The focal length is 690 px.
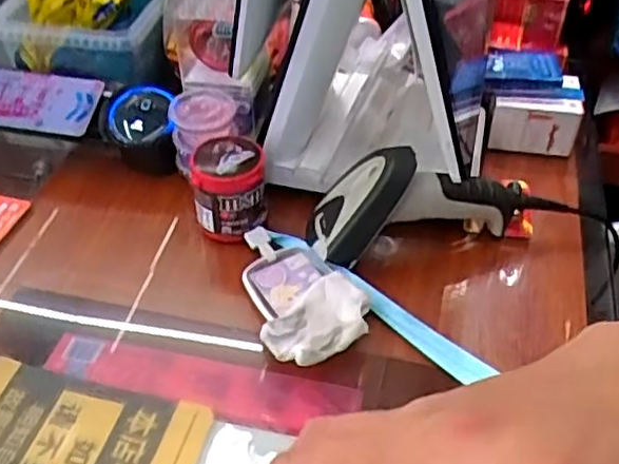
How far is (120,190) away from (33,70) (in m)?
0.151

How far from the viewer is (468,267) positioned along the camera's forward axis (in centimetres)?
66.5

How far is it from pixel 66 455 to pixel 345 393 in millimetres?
223

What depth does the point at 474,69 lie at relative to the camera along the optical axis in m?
0.711

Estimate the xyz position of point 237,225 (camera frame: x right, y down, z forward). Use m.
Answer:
(-0.064, -0.006, 0.621)

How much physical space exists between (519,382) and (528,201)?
0.440 metres

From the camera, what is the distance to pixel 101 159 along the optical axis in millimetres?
705

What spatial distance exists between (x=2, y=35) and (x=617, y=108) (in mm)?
804

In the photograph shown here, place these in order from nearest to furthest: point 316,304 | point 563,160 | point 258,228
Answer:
point 316,304 < point 258,228 < point 563,160

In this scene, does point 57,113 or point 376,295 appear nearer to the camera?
point 376,295

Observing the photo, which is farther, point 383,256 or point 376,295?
point 383,256

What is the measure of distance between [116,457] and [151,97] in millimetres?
342

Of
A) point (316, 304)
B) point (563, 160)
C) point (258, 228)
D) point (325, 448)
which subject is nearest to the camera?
point (325, 448)

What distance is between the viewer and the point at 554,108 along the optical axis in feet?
2.300

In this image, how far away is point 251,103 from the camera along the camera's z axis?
66.7cm

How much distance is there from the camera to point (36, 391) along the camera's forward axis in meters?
0.556

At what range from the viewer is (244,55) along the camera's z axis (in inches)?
21.29

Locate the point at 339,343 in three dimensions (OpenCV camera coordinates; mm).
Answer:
(23, 85, 528)

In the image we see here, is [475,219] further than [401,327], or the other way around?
[475,219]

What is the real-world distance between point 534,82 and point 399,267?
9.88 inches

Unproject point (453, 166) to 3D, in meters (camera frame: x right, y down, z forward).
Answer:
(0.103, -0.047, 0.488)

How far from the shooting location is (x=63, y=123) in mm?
660

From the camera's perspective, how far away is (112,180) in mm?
718
